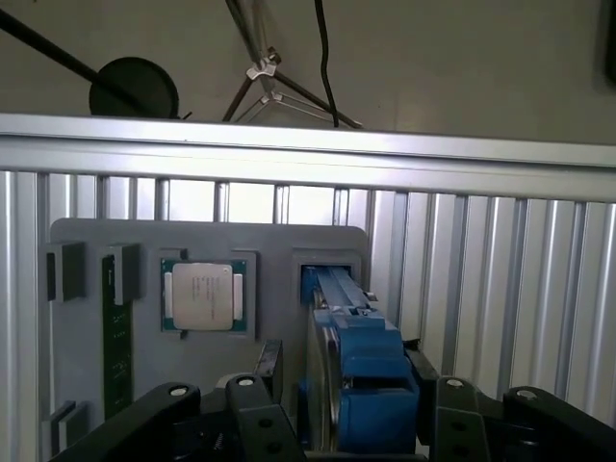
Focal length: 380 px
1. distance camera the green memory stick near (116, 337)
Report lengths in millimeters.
Around 235 mm.
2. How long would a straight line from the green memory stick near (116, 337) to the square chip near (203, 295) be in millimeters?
Around 60 mm.
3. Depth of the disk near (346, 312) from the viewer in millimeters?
Around 143 mm.
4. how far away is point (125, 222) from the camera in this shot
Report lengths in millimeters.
Around 239 mm.
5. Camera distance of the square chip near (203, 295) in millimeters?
Around 234 mm.
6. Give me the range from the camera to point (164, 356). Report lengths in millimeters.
Around 245 mm.
